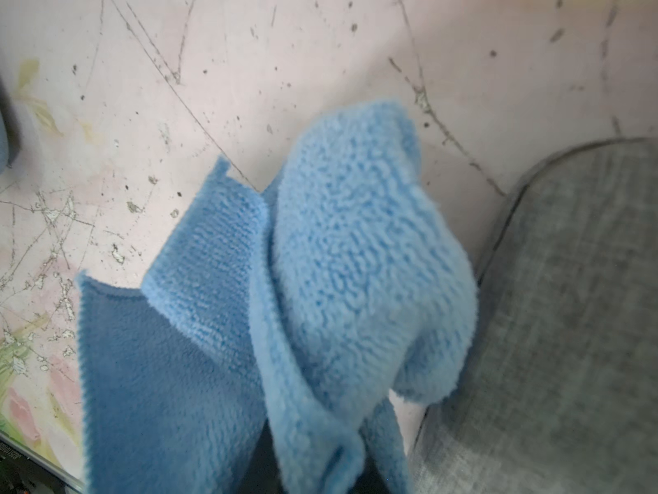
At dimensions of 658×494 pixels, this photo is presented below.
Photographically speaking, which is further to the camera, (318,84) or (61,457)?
(61,457)

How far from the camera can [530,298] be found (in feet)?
0.26

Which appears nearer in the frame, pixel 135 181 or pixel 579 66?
pixel 579 66

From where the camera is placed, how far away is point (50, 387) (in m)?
0.25

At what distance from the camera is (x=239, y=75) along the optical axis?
0.12m

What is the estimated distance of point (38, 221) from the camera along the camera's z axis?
18.5 cm

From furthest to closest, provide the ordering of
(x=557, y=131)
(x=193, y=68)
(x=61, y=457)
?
(x=61, y=457), (x=193, y=68), (x=557, y=131)

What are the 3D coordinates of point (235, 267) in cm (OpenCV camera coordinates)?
(-2.7, 0.5, 7.6)

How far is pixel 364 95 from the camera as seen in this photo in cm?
10.5

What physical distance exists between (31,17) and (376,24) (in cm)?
19.3

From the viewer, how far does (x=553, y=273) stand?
0.08 m

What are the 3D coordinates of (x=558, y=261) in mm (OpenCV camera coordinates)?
(58, 3, 76)

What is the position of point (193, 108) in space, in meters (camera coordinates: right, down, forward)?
(-0.065, -0.062, 0.126)

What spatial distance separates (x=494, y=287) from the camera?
86 millimetres

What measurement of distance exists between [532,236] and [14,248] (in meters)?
0.34

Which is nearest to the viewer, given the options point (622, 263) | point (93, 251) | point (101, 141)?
point (622, 263)

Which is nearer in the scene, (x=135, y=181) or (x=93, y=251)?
(x=135, y=181)

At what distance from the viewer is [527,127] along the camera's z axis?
9.5 cm

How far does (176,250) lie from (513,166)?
0.11 meters

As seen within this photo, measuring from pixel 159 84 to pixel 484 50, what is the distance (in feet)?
0.45

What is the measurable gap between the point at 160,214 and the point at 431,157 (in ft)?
0.46

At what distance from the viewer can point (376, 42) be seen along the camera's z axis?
0.10 metres

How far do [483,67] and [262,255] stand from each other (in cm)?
9.1
